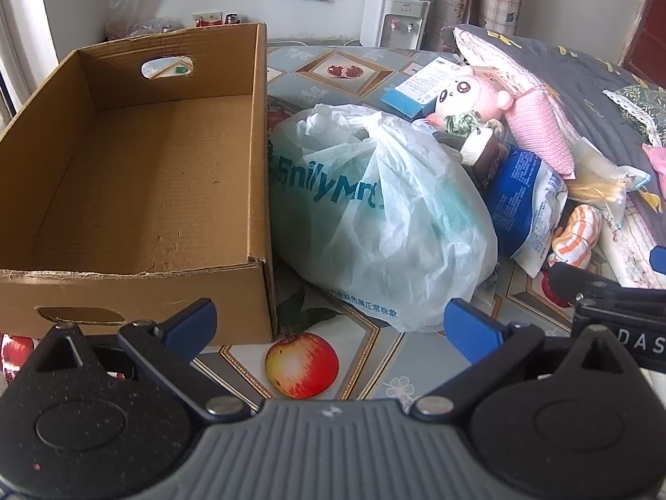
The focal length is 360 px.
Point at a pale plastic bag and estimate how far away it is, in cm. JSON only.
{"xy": [378, 217], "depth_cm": 25.7}
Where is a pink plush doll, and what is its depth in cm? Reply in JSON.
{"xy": [529, 116], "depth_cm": 35.5}
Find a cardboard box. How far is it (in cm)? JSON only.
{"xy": [118, 202], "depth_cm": 34.8}
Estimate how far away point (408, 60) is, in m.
0.643
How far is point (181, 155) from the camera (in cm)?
40.4
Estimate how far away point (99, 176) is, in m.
0.372
